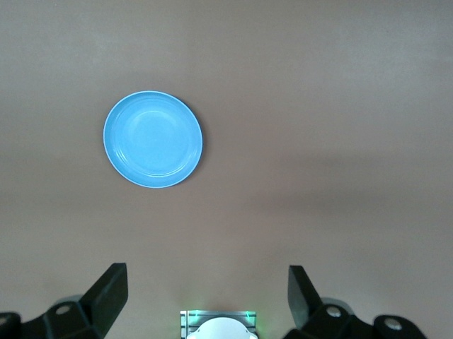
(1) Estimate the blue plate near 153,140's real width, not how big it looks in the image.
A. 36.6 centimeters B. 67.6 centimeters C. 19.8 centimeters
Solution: C. 19.8 centimeters
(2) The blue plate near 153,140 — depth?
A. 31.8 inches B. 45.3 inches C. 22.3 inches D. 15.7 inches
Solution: C. 22.3 inches
